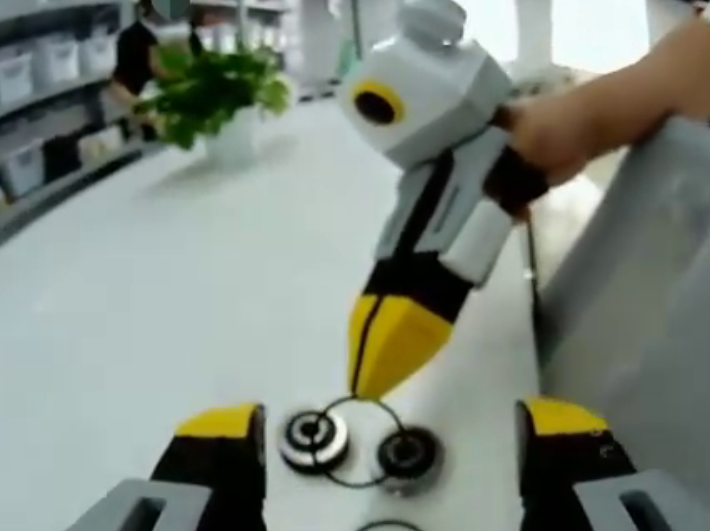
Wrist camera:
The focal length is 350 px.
### How much farther from the camera is the surface at (612, 60) than the surface at (214, 212) in centimeters?
270.4

### How much farther from the camera is the surface at (502, 320) than the surface at (625, 167) in centimeters?
6.9

### How much farther from the camera is the surface at (535, 42) than the surface at (612, 145) in centimeters?
344.1

### Find the distance between the surface at (560, 110) and the camera. (Unit: centimeters)
18.0

